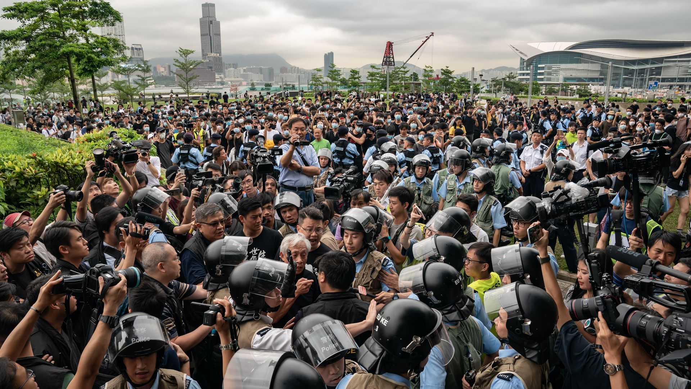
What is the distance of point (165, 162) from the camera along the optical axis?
38.1 ft

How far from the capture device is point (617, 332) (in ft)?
8.50

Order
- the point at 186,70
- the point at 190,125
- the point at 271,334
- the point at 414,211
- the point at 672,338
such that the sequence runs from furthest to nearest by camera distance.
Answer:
the point at 186,70 > the point at 190,125 > the point at 414,211 > the point at 271,334 > the point at 672,338

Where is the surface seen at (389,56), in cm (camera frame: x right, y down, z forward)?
(727, -2259, 7269)

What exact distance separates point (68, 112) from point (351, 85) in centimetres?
3204

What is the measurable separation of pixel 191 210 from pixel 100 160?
4.11 feet

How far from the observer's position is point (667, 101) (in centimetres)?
2216

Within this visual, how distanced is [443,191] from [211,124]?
9.06 m

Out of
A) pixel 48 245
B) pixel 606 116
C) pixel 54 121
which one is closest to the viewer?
pixel 48 245

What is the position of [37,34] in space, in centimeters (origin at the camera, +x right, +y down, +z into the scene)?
(-1813, -945, 2619)

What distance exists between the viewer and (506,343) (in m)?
3.12

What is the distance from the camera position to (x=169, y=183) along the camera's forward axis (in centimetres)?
786

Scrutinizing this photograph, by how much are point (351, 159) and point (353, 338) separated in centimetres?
724

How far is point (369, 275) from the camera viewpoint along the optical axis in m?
4.30

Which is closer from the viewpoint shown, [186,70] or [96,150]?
[96,150]

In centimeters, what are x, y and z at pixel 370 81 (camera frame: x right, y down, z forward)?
(320, -1471, 5772)

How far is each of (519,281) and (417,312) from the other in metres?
1.47

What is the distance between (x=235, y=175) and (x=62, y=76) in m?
27.8

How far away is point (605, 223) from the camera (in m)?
5.12

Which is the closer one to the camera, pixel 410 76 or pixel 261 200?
pixel 261 200

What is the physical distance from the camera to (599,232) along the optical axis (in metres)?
5.96

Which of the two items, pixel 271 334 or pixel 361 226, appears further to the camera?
pixel 361 226

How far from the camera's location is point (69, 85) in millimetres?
56156
